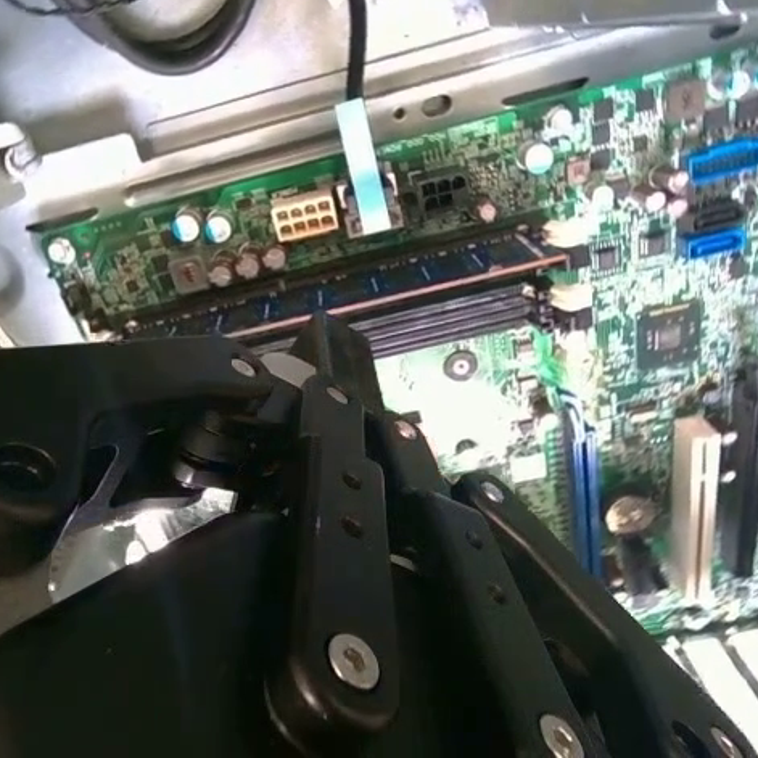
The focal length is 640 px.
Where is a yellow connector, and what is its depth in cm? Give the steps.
Pixel: (306, 214)
Endpoints: (272, 222), (335, 209)
Apparent span = sqrt((335 - 272)**2 + (222 - 209)**2) = 64 px
Physical span ~ 1.9 cm
Depth = focal length * physical span / apparent span = 640 * 1.9 / 64 = 19.0 cm
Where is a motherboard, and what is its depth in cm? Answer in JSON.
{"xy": [578, 298], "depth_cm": 19.3}
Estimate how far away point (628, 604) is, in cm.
28.0
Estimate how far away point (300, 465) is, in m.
0.095
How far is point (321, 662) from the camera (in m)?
0.061
